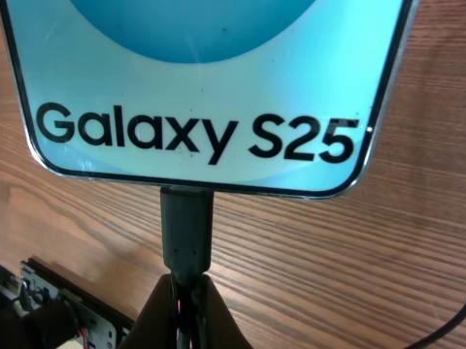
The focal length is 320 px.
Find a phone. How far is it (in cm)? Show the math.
Pixel: (218, 95)
Edges: (19, 99), (386, 99)
Size in the image = 386 − 19 = 367 px
Real size ≈ 7.0 cm
Distance = focal length × real size ÷ size in the image = 320 × 7.0 ÷ 367 = 6.1 cm
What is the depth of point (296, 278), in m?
0.29
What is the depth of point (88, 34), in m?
0.06
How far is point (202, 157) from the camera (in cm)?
6.5
